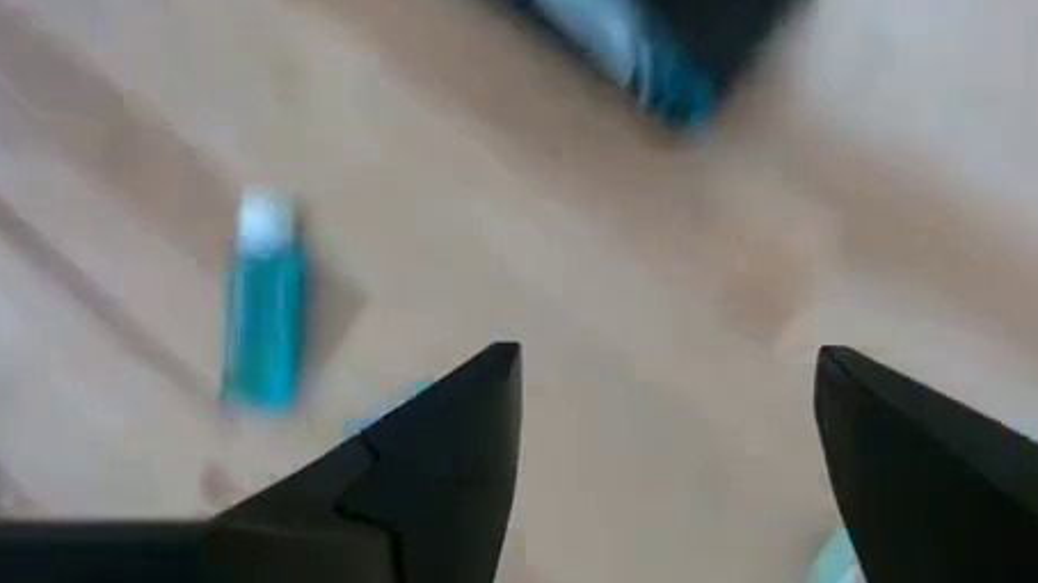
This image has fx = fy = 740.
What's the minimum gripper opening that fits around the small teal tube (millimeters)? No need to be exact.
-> 32 millimeters
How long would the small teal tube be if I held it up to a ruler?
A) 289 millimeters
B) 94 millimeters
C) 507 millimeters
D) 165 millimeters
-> B)
